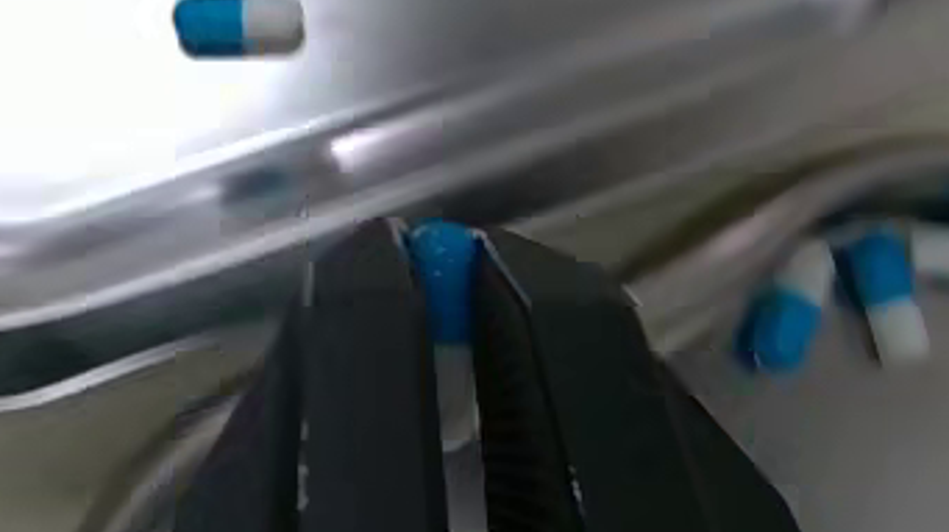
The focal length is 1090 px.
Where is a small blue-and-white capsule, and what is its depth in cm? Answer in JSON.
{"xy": [215, 20], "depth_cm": 17.1}
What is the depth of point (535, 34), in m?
0.182
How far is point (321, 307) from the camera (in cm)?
7.9
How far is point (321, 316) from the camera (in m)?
0.078
